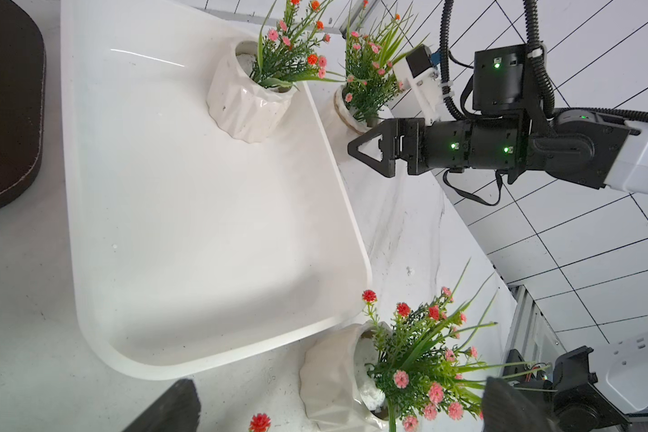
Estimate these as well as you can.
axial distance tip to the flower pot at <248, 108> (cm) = 30.9
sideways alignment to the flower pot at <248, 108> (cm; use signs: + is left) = 9.7
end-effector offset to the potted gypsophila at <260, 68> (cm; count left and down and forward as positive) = (8.0, -7.5, 31.6)
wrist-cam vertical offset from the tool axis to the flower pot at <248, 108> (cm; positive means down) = -3.6
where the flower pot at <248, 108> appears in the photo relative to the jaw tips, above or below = above
